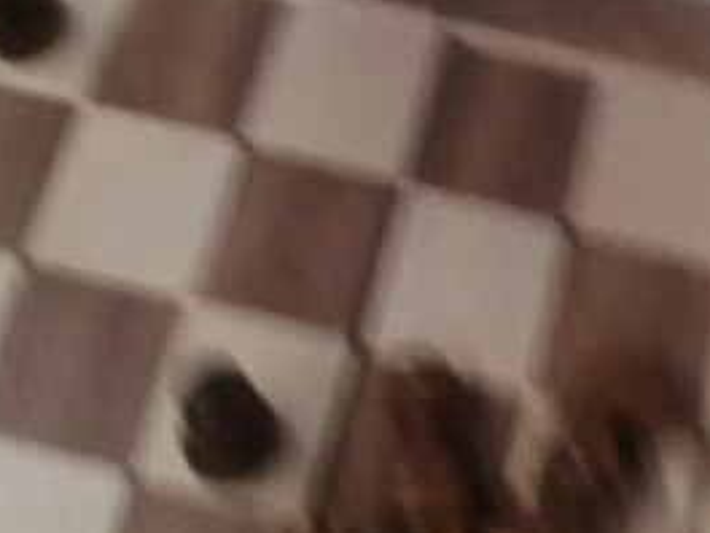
Operator: how far away is pixel (388, 149) from the camera in this shot
In m, please.
Robot: 0.239 m
Operator: How far away from the viewer does pixel (418, 100) sit? In m, please.
Robot: 0.243 m
Operator: Please report the distance between the lens and pixel (87, 4). In m, please.
Robot: 0.251 m
Operator: Judge whether pixel (582, 275) lies more than 0.14 m away from the camera. (Y/N)
Robot: Y
Operator: What's the depth of pixel (82, 391) in this frame? In m, please.
Robot: 0.222 m
